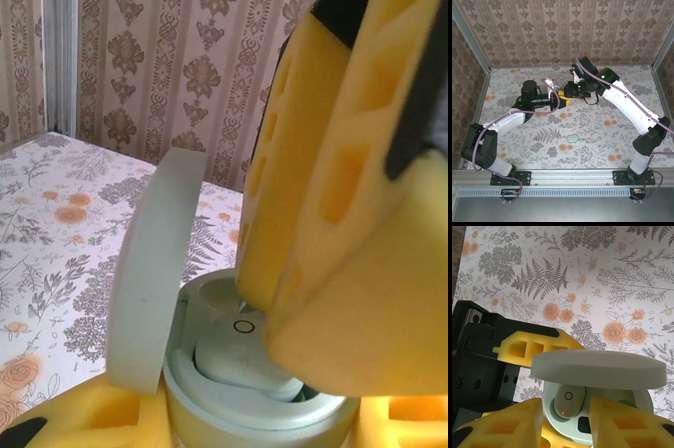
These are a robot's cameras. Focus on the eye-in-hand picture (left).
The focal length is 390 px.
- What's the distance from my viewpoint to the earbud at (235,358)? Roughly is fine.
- 3 inches
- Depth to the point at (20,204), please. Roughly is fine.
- 21 inches
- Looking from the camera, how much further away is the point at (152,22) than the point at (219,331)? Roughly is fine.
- 23 inches
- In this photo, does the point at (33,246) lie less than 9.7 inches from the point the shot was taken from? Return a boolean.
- False
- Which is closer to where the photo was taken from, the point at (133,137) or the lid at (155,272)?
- The lid at (155,272)
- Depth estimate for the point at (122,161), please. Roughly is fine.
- 27 inches
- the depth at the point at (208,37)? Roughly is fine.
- 25 inches
